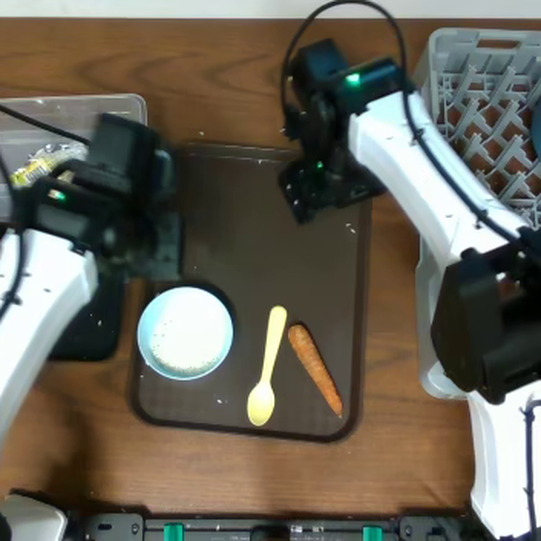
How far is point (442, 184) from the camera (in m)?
0.557
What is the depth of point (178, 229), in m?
0.695
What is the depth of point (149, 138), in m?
0.609
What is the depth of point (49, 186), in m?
0.536
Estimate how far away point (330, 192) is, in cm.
79.1
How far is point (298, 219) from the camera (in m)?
0.814
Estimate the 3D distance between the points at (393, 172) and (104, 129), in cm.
24.7
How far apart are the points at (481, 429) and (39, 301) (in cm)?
39.7
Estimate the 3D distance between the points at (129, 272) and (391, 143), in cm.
28.4
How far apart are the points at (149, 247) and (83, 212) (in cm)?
15.5
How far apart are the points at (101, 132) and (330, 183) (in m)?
0.288
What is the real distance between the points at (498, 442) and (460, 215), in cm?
20.5
